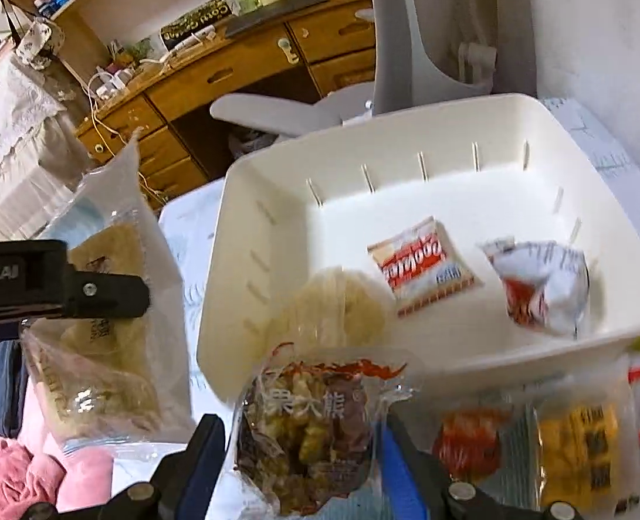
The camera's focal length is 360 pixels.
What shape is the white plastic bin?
It is rectangular with rounded corners.
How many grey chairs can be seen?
There is one grey chair.
What distance separates the yellow packet near (583, 452) from the camera? A rough figure will do.
about 150 mm
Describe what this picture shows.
Packaged snacks and foods sit in and around a white plastic bin, with black gripper parts at the edges and a wooden desk and grey chair behind.
